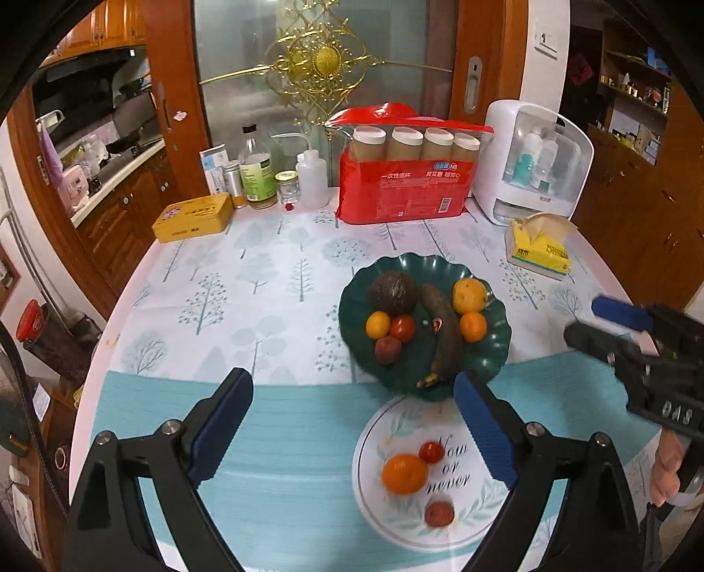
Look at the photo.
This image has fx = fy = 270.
Q1. depth from camera for the dark green scalloped plate near column 493, row 348
A1. Estimated at 0.320 metres.

Q2. depth from camera for the yellow tin near column 194, row 218
A2. Estimated at 0.482 metres.

Q3. depth from camera for the dark overripe banana near column 442, row 339
A3. Estimated at 0.313 metres.

Q4. depth from camera for the yellow tissue pack near column 541, row 248
A4. Estimated at 0.408 metres.

